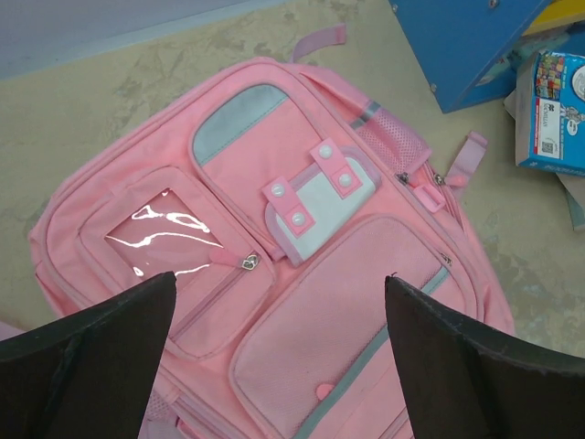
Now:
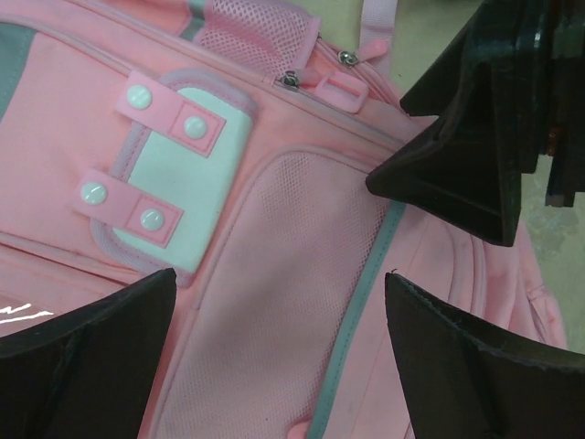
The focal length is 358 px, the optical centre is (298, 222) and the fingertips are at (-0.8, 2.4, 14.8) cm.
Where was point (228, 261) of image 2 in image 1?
[328, 263]
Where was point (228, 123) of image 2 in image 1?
[363, 186]
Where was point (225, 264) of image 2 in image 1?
[325, 264]
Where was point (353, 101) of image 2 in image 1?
[434, 205]
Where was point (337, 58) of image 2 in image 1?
[433, 176]
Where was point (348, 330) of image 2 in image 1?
[378, 343]
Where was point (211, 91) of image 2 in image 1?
[361, 165]
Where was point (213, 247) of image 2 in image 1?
[321, 251]
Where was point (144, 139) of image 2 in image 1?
[315, 174]
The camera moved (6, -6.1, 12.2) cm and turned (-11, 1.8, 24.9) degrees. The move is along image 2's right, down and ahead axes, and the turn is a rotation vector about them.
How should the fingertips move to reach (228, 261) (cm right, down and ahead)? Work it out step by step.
Same point in image 1: (328, 263)
Lens distortion: small
With the camera's turn undone = (328, 263) rotated by (11, -1.8, -24.9) degrees = (317, 182)
Disparity in x = 317 - 228 = 89 px
Pixels from centre = 317 - 298 = 19 px
Depth = (focal length · move right - pixels from centre · move ahead) / disparity = (358 · 6 - 19 · 12.2) / 89 = (2148 - 231.8) / 89 = 1916.2 / 89 = 21.5 cm
Right of the camera = (x - centre x) · depth / focal length = (228 - 298) · 21.5 / 358 = -4.2 cm
Down from the camera = (y - centre y) · depth / focal length = (261 - 222) · 21.5 / 358 = 2.3 cm
From the fingertips = (right, down, depth) - fingertips = (-4.2, 2.3, 21.5) - (-0.8, 2.4, 14.8) = (-3.4, -0.1, 6.7) cm
If I closed now, would that point be between the fingertips? no
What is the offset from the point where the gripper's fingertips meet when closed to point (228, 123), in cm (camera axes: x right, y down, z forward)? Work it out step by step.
Same point in image 1: (363, 186)
Lens distortion: small
With the camera's turn undone = (363, 186) rotated by (11, -1.8, -24.9) degrees = (317, 94)
Disparity in x = 317 - 228 = 89 px
Pixels from centre = 317 - 298 = 19 px
Depth = (focal length · move right - pixels from centre · move ahead) / disparity = (358 · 6 - 19 · 12.2) / 89 = (2148 - 231.8) / 89 = 1916.2 / 89 = 21.5 cm
Right of the camera = (x - centre x) · depth / focal length = (228 - 298) · 21.5 / 358 = -4.2 cm
Down from the camera = (y - centre y) · depth / focal length = (123 - 222) · 21.5 / 358 = -5.9 cm
From the fingertips = (right, down, depth) - fingertips = (-4.2, -5.9, 21.5) - (-0.8, 2.4, 14.8) = (-3.4, -8.3, 6.7) cm
If I closed now, would that point be between the fingertips? no
